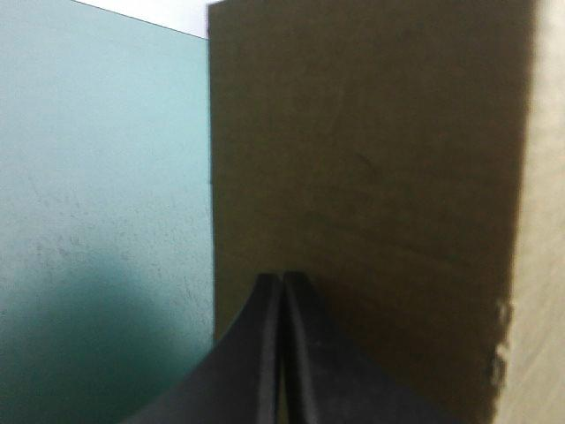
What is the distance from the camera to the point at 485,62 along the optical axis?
81mm

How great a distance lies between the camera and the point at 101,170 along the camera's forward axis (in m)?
0.48

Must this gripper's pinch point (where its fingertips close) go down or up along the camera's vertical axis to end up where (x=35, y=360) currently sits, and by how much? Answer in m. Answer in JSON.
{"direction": "down", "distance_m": 0.107}

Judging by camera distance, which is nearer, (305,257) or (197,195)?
(305,257)

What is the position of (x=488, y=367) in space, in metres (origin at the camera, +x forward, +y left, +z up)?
(0.087, -0.041, -0.035)

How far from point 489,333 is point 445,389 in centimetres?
1.8

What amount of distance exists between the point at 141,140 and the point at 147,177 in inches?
1.96

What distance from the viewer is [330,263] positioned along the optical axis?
4.55 inches

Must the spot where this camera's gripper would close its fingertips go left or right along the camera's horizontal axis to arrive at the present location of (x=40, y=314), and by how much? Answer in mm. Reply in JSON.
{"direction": "left", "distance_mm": 205}

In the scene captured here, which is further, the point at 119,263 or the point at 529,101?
the point at 119,263

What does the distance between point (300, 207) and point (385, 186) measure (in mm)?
29

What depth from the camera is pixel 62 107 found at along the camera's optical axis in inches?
18.91

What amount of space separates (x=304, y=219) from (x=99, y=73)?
495 mm

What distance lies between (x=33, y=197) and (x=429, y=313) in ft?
1.37

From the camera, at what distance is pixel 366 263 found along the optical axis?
0.349 feet

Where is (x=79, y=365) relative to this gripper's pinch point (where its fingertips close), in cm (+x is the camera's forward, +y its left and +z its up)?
(26.0, 17.4, -11.9)

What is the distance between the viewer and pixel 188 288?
486 millimetres

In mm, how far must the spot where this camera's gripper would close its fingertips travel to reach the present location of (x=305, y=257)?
14

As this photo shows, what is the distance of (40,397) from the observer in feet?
1.15

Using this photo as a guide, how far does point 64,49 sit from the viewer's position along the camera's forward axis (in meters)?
0.52

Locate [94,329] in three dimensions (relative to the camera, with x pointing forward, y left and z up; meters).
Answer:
(0.401, 0.168, -0.126)

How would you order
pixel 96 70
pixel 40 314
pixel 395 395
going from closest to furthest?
pixel 395 395
pixel 40 314
pixel 96 70

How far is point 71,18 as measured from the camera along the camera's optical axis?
1.783 feet

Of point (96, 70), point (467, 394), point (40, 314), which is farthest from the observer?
point (96, 70)

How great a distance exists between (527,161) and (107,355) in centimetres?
40.8

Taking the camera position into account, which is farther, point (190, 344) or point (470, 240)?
point (190, 344)

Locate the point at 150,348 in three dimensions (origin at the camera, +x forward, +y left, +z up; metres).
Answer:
(0.429, 0.125, -0.154)
